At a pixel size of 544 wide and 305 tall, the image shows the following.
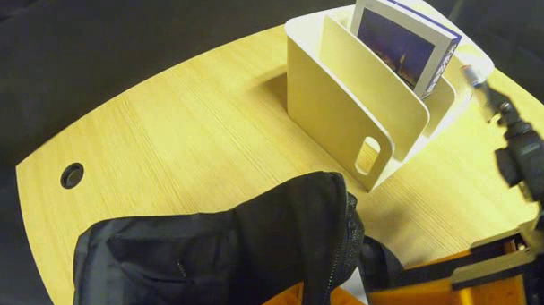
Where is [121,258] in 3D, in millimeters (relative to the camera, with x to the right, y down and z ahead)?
(-200, 147, 310)

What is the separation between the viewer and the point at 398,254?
0.36m

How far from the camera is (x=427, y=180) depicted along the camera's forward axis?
0.43m

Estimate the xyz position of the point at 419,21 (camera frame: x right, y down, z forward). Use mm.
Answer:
(183, -202, 305)

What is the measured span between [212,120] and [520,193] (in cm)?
62.1

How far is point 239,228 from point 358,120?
8.25 inches

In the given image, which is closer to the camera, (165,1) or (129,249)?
(129,249)

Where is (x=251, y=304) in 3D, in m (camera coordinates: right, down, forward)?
(-0.029, 0.195, 0.284)

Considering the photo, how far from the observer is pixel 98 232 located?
0.32 m

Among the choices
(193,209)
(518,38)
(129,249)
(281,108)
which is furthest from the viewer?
(518,38)

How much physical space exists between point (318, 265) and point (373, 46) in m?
0.40

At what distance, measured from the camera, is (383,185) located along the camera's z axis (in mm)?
429

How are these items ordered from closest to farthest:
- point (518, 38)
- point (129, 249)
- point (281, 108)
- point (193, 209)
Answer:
point (129, 249) → point (193, 209) → point (281, 108) → point (518, 38)

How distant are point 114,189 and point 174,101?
0.23 metres

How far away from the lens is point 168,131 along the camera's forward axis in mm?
507

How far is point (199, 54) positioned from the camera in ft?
2.07

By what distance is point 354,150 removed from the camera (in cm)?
39.0

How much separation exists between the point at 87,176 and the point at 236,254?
0.35 meters

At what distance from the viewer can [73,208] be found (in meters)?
0.42

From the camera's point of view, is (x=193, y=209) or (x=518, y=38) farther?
(x=518, y=38)

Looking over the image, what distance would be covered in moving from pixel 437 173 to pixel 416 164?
0.04 m

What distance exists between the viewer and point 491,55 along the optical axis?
0.83 metres
